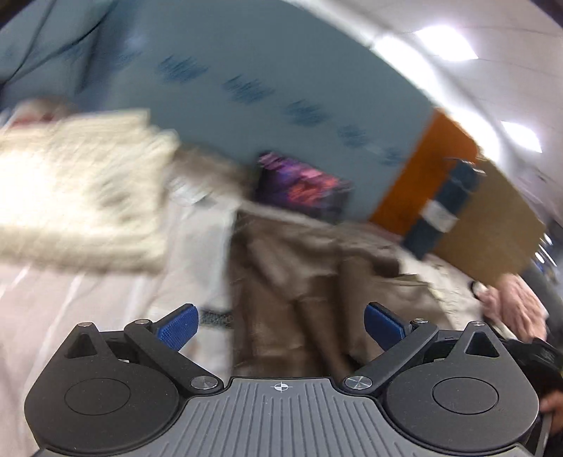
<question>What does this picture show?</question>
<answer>A black two-fingered gripper faces a pale surface holding fabric items, with a large blue panel and blurred objects behind them.</answer>
<question>Camera-to-blue board at x=246, y=70 range?</question>
<answer>Depth: 10.4 in.</answer>
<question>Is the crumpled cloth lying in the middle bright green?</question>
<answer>No, the crumpled cloth in the middle is brown.</answer>
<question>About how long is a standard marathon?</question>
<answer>A standard marathon is about 42.2 kilometres long.</answer>
<question>Find the difference in distance from the camera, the spot at x=177, y=161 versus the point at x=106, y=302.</question>
<answer>6.2 in.</answer>
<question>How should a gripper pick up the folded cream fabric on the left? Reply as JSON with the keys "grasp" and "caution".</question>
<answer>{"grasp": "pinch the folded edge through all the layers", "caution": "lift slowly so the layers do not slip apart"}</answer>
<question>How far apart, point to point, are the point at x=106, y=302 and the blue board at x=246, y=70?</question>
<answer>They're about 11.2 in apart.</answer>
